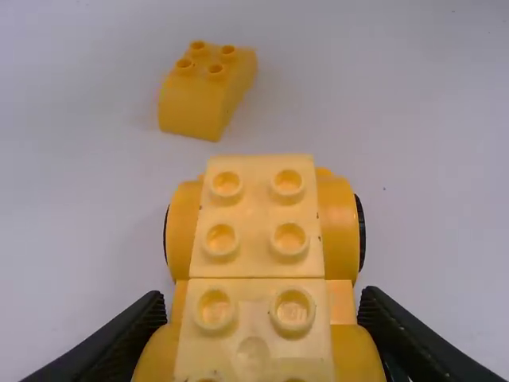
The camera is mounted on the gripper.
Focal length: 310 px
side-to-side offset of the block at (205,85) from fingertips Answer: left: 26mm
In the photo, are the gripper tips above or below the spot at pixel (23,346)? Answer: above
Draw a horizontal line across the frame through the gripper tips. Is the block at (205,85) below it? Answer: no
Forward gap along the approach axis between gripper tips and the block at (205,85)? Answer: approximately 81mm
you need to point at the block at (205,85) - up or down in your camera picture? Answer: up
